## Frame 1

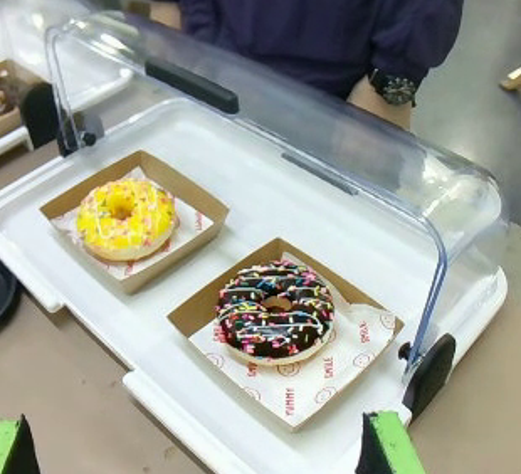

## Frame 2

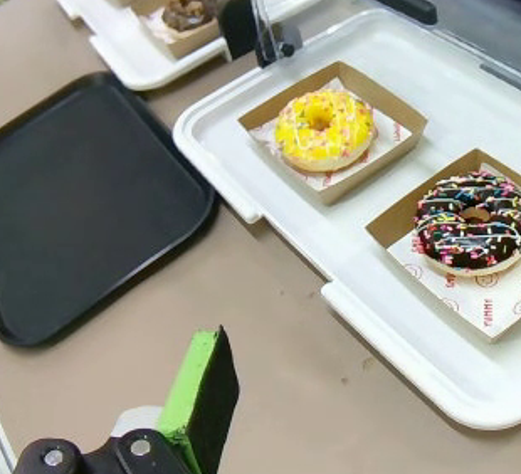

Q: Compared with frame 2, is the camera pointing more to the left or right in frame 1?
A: right
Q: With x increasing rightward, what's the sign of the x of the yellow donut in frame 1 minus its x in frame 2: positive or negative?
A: negative
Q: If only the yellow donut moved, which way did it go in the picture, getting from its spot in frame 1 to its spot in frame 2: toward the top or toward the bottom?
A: toward the top
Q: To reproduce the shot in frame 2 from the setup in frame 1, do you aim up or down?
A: down
